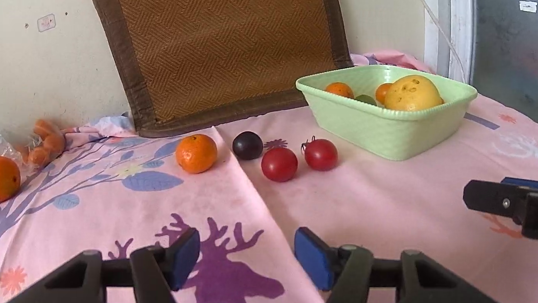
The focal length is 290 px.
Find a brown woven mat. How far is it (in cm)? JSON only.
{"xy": [217, 24], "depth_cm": 41.2}
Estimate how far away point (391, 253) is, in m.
0.16
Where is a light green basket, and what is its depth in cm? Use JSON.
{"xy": [391, 132], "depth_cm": 22.4}
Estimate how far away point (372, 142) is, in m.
0.25
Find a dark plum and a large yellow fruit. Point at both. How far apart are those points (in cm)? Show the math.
Dark plum: pixel (247, 144), depth ≈ 27.5 cm
Large yellow fruit: pixel (413, 92), depth ≈ 24.7 cm
Gap across the image ≈ 17.2 cm
Depth gap = 27.5 − 24.7 = 2.8 cm
Distance = √(gap across the image² + depth gap²) = √(17.2² + 2.8²) = 17.4 cm
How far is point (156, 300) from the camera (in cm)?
6.7
